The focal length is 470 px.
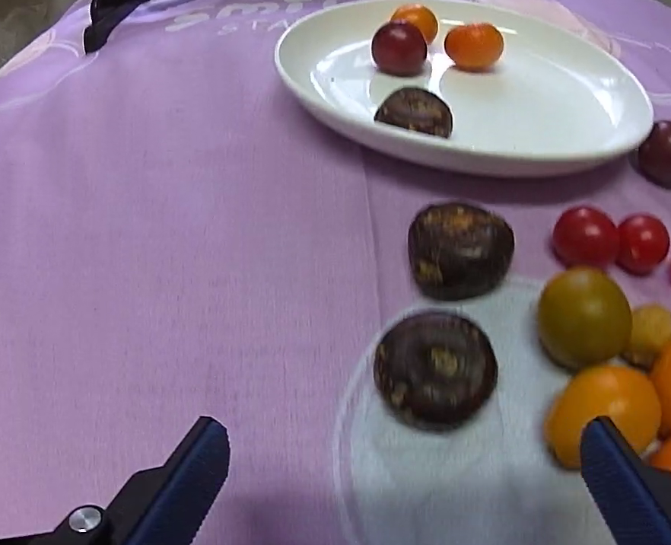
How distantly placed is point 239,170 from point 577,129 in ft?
0.695

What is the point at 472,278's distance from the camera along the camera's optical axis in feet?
0.594

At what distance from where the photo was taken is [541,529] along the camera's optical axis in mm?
128

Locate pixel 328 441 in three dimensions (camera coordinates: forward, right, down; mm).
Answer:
(155, -4, 58)

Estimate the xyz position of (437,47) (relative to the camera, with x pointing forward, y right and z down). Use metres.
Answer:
(0.339, 0.076, -0.182)

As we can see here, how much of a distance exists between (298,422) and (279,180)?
13.1cm

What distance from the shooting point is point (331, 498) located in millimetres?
142

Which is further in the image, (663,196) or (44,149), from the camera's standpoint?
(44,149)

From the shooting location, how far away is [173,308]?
0.194 m

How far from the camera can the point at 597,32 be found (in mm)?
376

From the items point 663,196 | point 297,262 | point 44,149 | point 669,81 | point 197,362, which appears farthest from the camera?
point 669,81

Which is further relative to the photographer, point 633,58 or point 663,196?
point 633,58

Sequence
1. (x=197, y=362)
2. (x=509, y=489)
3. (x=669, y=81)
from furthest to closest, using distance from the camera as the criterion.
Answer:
(x=669, y=81), (x=197, y=362), (x=509, y=489)

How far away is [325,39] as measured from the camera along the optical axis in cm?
32.4

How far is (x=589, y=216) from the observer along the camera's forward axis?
0.189 meters

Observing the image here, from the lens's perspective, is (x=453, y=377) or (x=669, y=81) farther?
(x=669, y=81)

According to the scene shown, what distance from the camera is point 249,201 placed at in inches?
9.20

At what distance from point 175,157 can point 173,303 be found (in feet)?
0.353

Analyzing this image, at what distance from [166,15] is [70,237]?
0.346 metres

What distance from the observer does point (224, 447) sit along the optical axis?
0.371 ft

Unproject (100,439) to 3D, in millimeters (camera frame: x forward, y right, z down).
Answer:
(156, -93, 62)

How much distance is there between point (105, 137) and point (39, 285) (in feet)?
0.403

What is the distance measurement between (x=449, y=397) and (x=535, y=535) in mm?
57
